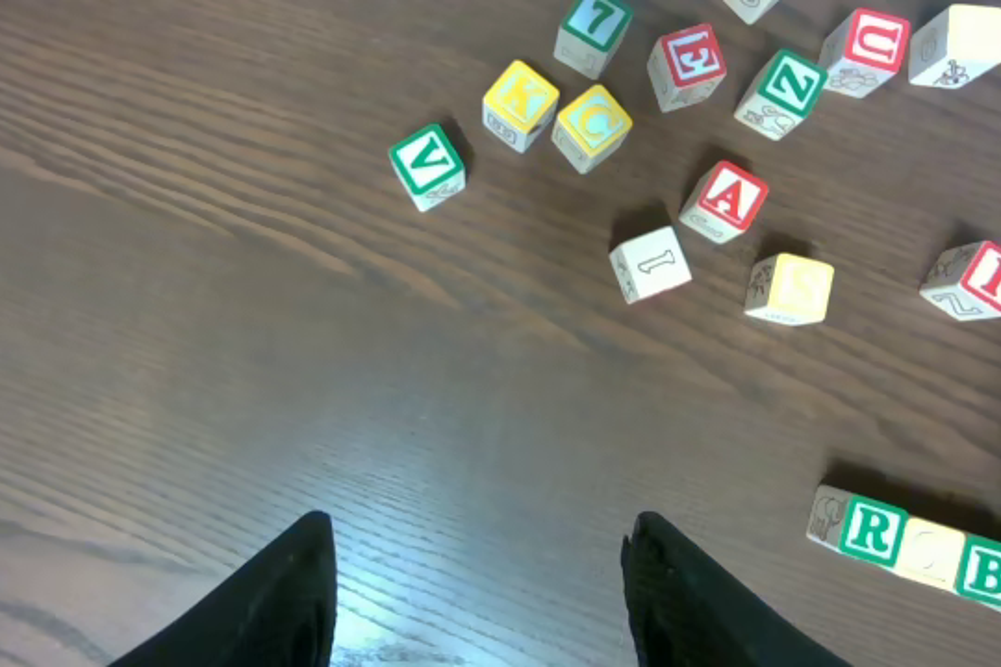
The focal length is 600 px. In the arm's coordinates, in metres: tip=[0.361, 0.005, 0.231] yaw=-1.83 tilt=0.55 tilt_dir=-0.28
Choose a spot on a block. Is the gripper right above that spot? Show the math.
Block: pixel (979, 276)
Going straight down, the gripper lands at: (466, 437)
Error right in the picture ≈ 0.262 m
Error up in the picture ≈ 0.084 m
Picture right, in the arm's axes = (cos(yaw), sin(yaw)) = (cos(-1.83), sin(-1.83)) = (-0.256, -0.967)
Picture up, in the arm's axes = (-sin(yaw), cos(yaw)) = (0.967, -0.256)
Move = error right × picture right + error up × picture up = 0.262 × (-0.256, -0.967) + 0.084 × (0.967, -0.256) = (0.014, -0.275) m
Goal = tip + move = (0.361, 0.005) + (0.014, -0.275) = (0.375, -0.270) m
Length of the move = √(0.014² + (-0.275)²) = 0.275 m
Lined up (within 0.02 m)? 0.275 ≥ 0.02, so no
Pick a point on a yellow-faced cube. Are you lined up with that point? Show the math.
Yellow-faced cube: pixel (790, 288)
Going straight down, the gripper lands at: (466, 437)
Error right in the picture ≈ 0.165 m
Error up in the picture ≈ 0.078 m
Picture right, in the arm's axes = (cos(yaw), sin(yaw)) = (cos(-1.83), sin(-1.83)) = (-0.256, -0.967)
Picture up, in the arm's axes = (-sin(yaw), cos(yaw)) = (0.967, -0.256)
Move = error right × picture right + error up × picture up = 0.165 × (-0.256, -0.967) + 0.078 × (0.967, -0.256) = (0.033, -0.180) m
Goal = tip + move = (0.361, 0.005) + (0.033, -0.180) = (0.394, -0.175) m
Length of the move = √(0.033² + (-0.180)²) = 0.183 m
Lined up (within 0.02 m)? 0.183 ≥ 0.02, so no
